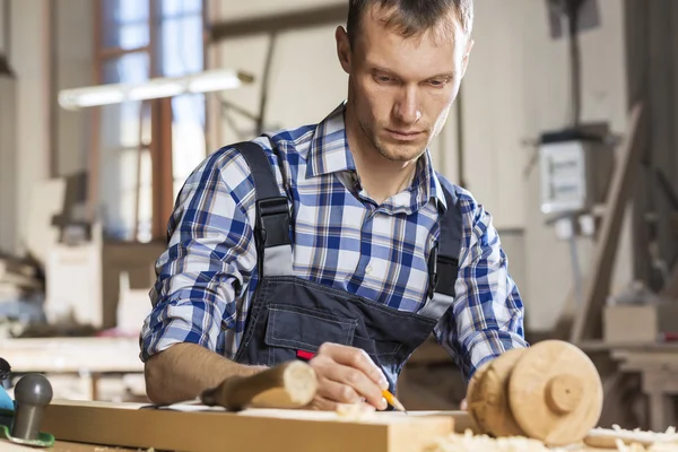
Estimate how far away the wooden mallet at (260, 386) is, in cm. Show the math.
Endpoints: (202, 393), (317, 388)
Physical size: about 12.5 cm
Size in the image = sqrt((317 - 202)^2 + (393 - 388)^2) = 115 px
Focal length: about 990 px
Distance from the camera = focal length * physical size / size in the image = 990 * 12.5 / 115 = 107.6 cm
